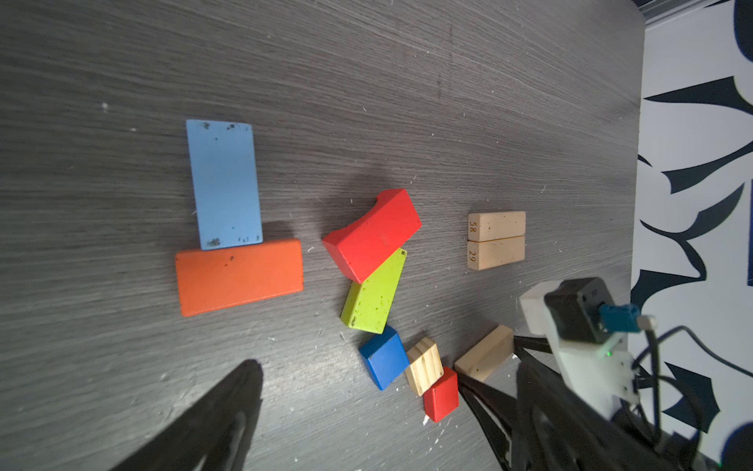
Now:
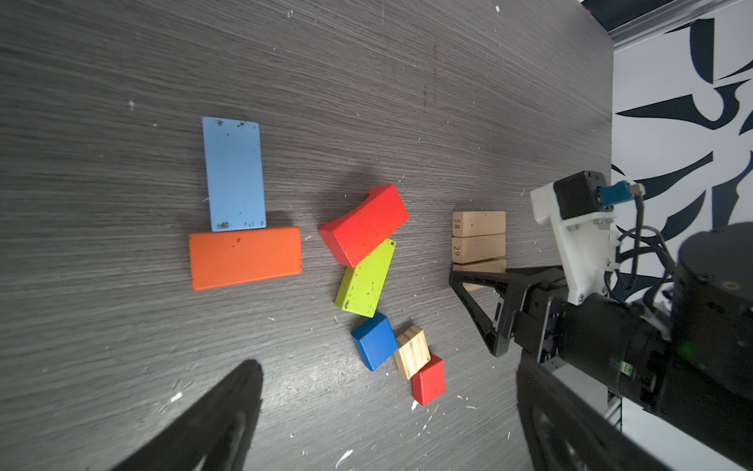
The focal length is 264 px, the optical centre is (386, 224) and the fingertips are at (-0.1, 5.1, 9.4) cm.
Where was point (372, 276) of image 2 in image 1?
[381, 289]
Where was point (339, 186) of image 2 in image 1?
[344, 190]
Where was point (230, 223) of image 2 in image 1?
[222, 239]
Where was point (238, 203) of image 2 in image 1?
[230, 217]
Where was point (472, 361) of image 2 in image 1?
[486, 371]
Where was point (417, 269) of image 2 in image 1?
[429, 277]
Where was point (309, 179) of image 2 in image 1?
[311, 184]
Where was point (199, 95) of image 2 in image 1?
[183, 94]
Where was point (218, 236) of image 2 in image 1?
[208, 254]
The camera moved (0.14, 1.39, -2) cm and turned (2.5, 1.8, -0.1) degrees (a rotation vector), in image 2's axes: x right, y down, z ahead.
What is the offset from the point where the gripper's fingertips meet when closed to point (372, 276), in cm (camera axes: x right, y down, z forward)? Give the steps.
In image 1: (381, 289)
Lens distortion: small
Corrected for the turn = (381, 289) rotated by (-2.5, -1.8, 0.1) degrees = (372, 301)
Parallax in y = 301 - 276 = 25 px
Pixels from centre = 301 - 224 = 77 px
Depth = (focal length * move down - pixels from centre * move ahead) / parallax = (264 * 1.39 - 77 * (-2)) / 25 = (366.96 - (-154)) / 25 = 520.96 / 25 = 20.8 cm
Right of the camera ~ -1.1 cm
Down from the camera ~ 3.8 cm
Offset = (right, down, depth) - fingertips = (-1.1, 3.8, 20.8) - (-0.1, 5.1, 9.4) = (-1.0, -1.3, 11.4) cm
Would the fingertips close on that exact spot? no
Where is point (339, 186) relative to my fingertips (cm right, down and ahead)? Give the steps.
In image 1: (344, 190)
Lens distortion: small
Corrected for the turn = (344, 190) rotated by (-2.5, -1.8, 0.1) degrees = (336, 201)
Parallax in y = 201 - 186 = 15 px
Pixels from centre = 201 - 224 = -23 px
Depth = (focal length * move down - pixels from centre * move ahead) / parallax = (264 * 1.39 - (-23) * (-2)) / 15 = (366.96 - 46) / 15 = 320.96 / 15 = 21.4 cm
Right of the camera ~ -3.8 cm
Down from the camera ~ -2.9 cm
Offset = (right, down, depth) - fingertips = (-3.8, -2.9, 21.4) - (-0.1, 5.1, 9.4) = (-3.7, -8.0, 12.0) cm
Would the fingertips close on that exact spot? no
